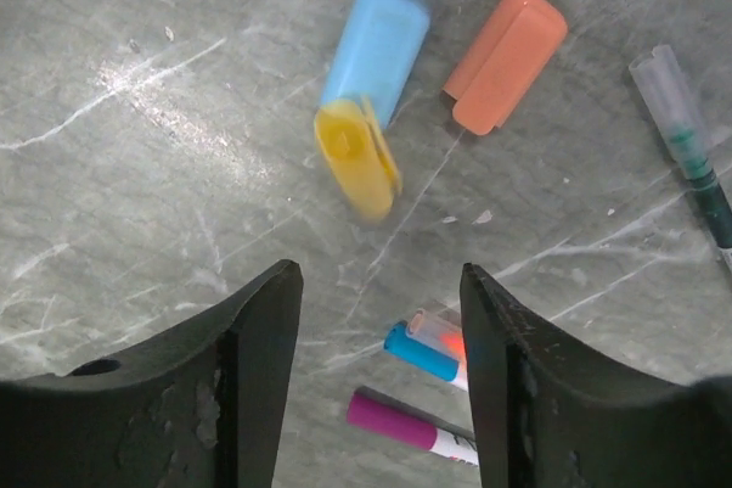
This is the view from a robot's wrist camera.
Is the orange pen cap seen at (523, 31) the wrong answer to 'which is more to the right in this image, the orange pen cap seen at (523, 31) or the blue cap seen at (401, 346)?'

No

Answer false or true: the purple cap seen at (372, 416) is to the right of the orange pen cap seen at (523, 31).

False

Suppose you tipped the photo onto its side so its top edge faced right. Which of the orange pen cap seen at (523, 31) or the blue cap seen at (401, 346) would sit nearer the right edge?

The orange pen cap

